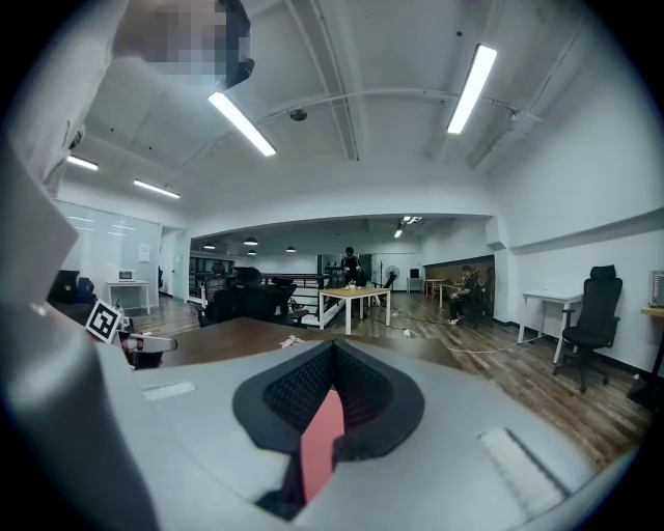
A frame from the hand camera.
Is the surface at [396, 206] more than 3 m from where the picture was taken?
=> No.
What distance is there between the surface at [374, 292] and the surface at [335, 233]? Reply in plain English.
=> Between the surface at [374, 292] and the surface at [335, 233], the distance is 3.27 m.
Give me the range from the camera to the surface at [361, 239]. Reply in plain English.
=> In camera coordinates, the surface at [361, 239] has a depth of 5.52 m.
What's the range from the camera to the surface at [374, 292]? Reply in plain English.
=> Along the camera's viewing axis, the surface at [374, 292] is 2.54 m out.
